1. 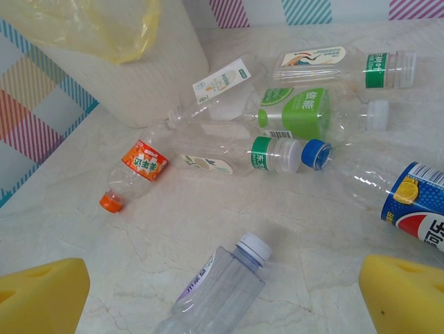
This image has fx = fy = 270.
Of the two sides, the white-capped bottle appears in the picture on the right.
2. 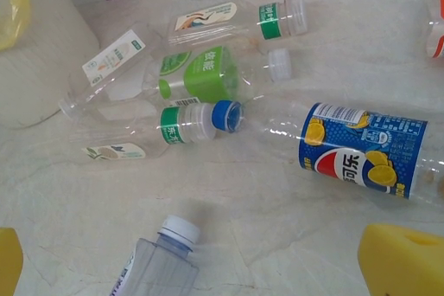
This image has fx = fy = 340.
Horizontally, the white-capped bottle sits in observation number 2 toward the left.
